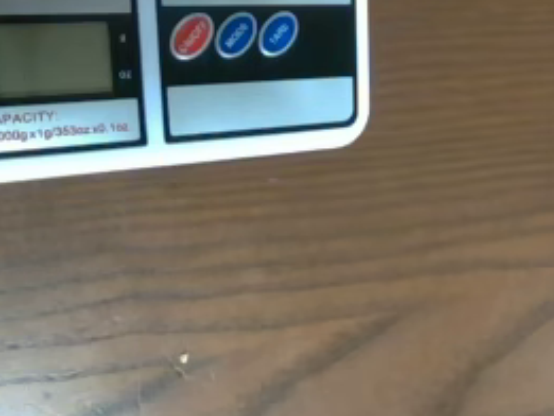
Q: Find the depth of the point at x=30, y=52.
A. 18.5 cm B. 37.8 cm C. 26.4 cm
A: A
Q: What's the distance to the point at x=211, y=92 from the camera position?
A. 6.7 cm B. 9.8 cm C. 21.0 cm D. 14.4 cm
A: C
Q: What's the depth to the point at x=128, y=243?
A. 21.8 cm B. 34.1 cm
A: A
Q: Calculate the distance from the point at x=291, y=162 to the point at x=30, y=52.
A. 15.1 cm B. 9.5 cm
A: B
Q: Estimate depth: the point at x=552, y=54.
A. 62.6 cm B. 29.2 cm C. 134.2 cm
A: B
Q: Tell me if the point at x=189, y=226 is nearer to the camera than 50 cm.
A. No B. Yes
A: B
